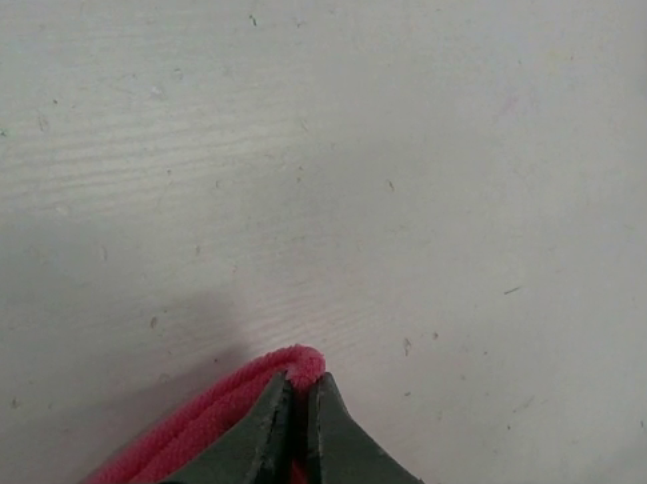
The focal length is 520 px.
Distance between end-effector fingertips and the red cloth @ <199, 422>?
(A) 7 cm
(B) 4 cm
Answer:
(B) 4 cm
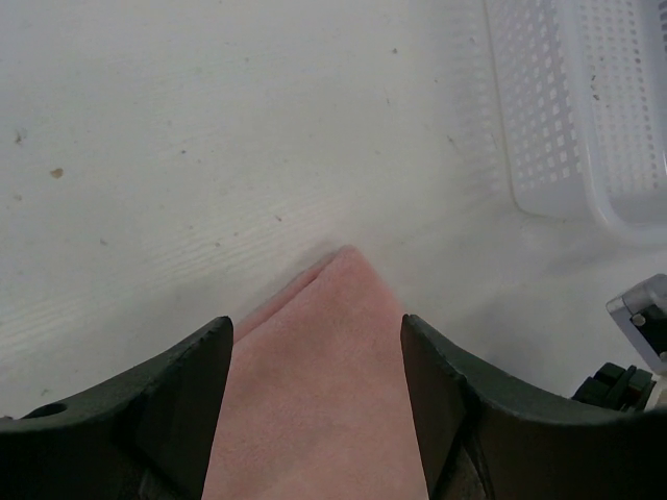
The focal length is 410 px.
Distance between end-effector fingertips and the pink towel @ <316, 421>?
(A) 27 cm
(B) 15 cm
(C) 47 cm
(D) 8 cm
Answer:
(B) 15 cm
